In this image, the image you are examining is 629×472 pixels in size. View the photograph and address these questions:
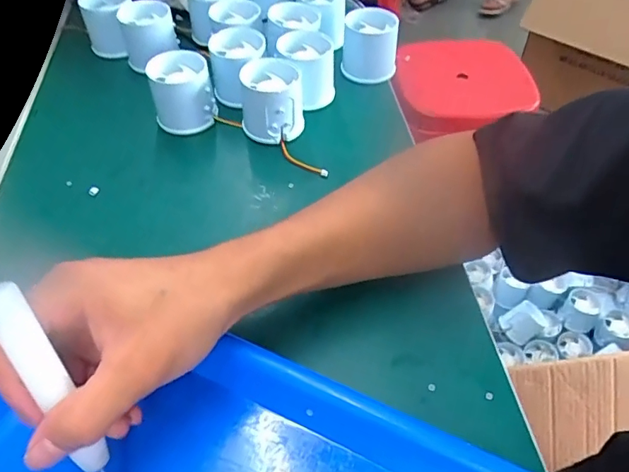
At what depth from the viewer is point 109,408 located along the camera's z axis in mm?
206

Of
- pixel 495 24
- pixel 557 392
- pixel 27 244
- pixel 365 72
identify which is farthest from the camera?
pixel 495 24

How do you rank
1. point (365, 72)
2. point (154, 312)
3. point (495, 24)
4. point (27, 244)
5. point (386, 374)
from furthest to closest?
point (495, 24)
point (365, 72)
point (27, 244)
point (386, 374)
point (154, 312)

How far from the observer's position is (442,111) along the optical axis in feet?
3.580

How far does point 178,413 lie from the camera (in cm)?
27.2

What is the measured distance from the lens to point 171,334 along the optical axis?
22.5 cm

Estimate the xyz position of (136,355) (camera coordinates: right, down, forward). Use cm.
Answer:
(-7.8, 5.2, 21.6)

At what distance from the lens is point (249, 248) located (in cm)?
26.5

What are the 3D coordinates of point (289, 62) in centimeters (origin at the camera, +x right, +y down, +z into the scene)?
(-2.2, -14.9, 42.8)

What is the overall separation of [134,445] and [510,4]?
202.0 cm

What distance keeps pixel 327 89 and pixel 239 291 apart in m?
0.283

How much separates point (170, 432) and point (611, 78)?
1485mm

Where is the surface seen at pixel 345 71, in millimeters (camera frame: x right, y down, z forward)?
(32, -166, 501)

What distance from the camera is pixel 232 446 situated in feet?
0.880

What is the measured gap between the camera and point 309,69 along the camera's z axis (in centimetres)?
43.6

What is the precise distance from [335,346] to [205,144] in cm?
22.9

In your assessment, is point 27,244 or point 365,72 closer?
point 27,244

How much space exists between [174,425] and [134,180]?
0.697 feet

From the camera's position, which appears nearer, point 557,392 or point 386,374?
point 386,374

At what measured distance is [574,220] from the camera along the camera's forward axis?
233 millimetres

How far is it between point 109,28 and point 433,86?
2.322ft

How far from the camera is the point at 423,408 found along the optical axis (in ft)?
0.938

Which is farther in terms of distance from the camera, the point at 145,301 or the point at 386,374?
the point at 386,374
